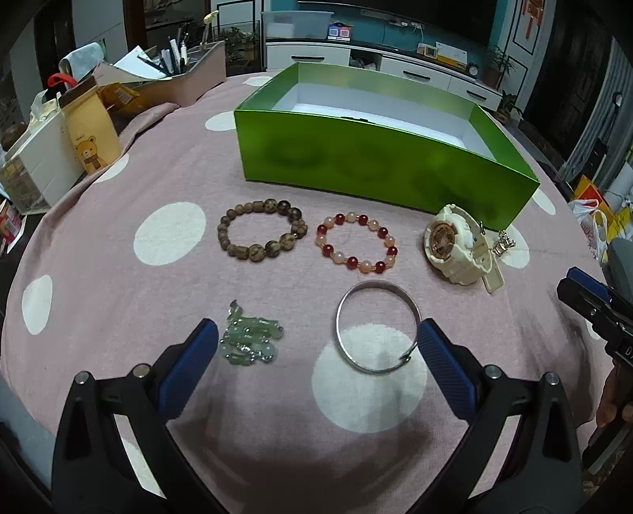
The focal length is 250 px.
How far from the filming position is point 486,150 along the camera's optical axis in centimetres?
23.7

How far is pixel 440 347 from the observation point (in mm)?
85

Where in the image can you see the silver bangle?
(376, 326)

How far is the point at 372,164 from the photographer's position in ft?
0.592

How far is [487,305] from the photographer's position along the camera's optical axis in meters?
0.160

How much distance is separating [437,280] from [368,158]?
108 mm

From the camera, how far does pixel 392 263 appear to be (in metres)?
0.174

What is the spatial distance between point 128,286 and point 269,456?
15.6 cm

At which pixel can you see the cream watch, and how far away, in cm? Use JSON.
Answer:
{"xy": [456, 249], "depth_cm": 14.8}

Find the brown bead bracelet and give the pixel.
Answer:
[263, 231]

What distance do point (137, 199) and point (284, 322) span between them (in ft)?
0.655

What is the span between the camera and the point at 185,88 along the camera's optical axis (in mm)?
307

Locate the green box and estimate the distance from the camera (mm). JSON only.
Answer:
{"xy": [356, 157], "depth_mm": 178}

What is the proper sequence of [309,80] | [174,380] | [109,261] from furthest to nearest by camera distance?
[309,80] → [109,261] → [174,380]

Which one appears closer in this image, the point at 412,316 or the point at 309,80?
the point at 412,316

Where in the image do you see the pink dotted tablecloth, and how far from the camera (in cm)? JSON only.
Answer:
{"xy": [118, 316], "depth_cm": 13.4}

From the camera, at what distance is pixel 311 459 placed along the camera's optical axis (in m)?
0.101

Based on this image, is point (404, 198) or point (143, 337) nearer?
point (143, 337)

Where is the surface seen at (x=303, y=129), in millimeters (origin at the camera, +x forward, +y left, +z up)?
(165, 9, 95)

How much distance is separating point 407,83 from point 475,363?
351mm

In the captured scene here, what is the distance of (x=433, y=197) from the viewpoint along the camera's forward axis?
0.194 metres

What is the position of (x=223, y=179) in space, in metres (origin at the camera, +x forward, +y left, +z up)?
(0.219, 0.091, 0.076)
